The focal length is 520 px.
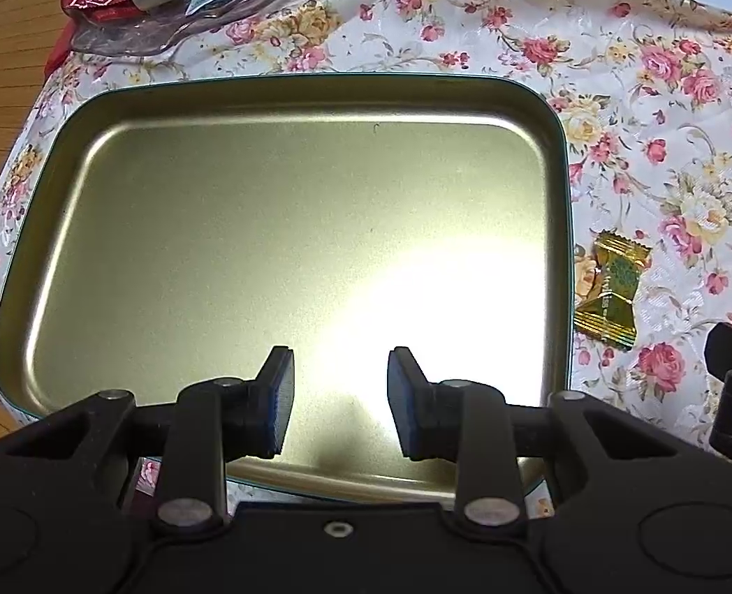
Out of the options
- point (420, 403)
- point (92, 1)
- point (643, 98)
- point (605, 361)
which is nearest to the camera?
point (420, 403)

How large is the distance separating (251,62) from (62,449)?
287 mm

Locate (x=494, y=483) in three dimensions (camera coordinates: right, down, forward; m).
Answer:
(0.018, 0.027, 0.070)

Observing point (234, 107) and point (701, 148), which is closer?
point (701, 148)

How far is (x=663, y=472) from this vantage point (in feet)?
0.217

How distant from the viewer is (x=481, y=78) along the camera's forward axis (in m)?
0.242

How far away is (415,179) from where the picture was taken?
0.267 meters

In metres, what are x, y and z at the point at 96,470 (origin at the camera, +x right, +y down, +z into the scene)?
(-0.039, 0.027, 0.067)

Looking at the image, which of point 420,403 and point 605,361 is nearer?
point 420,403

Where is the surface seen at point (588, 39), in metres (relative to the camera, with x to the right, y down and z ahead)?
(0.141, -0.155, 0.274)

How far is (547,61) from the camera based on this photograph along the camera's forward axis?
27.4 centimetres

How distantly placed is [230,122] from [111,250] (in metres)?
0.107

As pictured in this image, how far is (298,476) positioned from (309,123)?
0.191 meters

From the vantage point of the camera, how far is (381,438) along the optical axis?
0.778 ft

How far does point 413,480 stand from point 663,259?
16.5 cm

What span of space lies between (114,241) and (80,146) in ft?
0.256

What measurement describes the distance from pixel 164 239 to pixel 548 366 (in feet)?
0.712

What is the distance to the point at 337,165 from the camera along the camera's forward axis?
10.89 inches

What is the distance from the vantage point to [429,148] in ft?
0.885

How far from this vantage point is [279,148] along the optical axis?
286 millimetres

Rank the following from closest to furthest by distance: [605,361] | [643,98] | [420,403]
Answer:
[420,403] → [605,361] → [643,98]

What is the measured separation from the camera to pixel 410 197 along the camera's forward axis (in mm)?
265

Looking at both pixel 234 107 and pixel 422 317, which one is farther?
pixel 234 107
